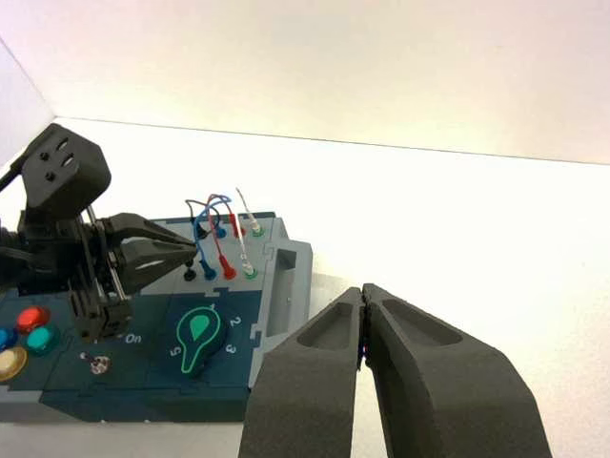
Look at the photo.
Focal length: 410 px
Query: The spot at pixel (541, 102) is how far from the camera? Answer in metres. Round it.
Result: 0.53 m
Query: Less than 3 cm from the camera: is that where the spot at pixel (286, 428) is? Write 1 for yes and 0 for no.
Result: 0
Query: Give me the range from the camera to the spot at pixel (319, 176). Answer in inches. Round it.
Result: 25 in
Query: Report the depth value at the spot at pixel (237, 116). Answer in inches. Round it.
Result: 29 in
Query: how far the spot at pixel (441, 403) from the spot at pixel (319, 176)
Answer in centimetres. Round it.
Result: 59 cm
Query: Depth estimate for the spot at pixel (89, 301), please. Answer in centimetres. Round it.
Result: 33 cm
